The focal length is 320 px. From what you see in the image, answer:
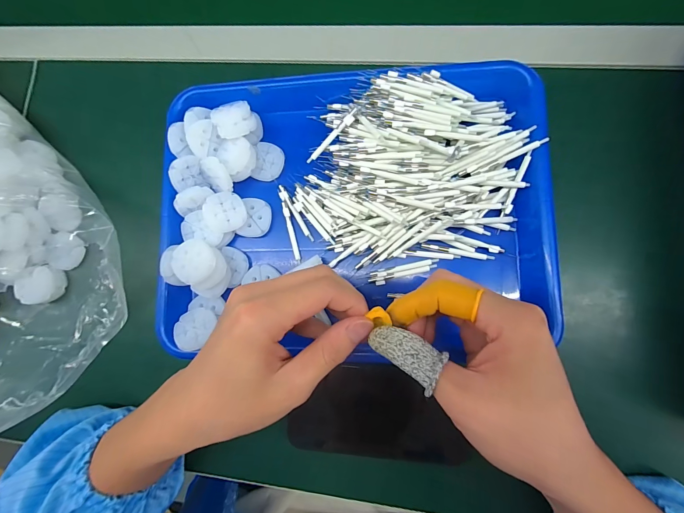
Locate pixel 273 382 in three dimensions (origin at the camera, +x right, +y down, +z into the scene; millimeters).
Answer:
(-39, 72, 181)

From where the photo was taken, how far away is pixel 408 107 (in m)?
0.252

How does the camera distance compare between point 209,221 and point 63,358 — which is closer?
point 209,221

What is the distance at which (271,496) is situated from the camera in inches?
14.37

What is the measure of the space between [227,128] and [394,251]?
17.7cm

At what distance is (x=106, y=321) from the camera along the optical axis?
11.86 inches

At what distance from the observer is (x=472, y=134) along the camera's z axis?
0.259 m

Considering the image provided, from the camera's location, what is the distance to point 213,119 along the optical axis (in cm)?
27.5

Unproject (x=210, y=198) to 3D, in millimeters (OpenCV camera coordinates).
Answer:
(-113, -49, 271)

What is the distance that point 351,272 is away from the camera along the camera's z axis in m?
0.275

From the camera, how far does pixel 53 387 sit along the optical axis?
29.3cm

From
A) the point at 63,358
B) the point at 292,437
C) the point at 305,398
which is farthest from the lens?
the point at 292,437

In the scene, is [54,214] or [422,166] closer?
[422,166]

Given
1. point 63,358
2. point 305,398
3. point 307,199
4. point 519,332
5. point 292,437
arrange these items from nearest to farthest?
1. point 519,332
2. point 305,398
3. point 307,199
4. point 63,358
5. point 292,437

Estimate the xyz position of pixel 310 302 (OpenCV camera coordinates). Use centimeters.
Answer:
(-1.7, 2.6, 17.7)

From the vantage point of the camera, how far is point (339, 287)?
0.597 ft

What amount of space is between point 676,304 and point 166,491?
44.9cm

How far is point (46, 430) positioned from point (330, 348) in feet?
0.832

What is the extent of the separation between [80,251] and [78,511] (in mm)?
214

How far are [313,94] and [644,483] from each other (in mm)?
408

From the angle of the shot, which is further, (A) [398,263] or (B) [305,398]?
(A) [398,263]

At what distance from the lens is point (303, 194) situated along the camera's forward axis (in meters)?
0.277

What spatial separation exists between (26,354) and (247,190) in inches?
10.66
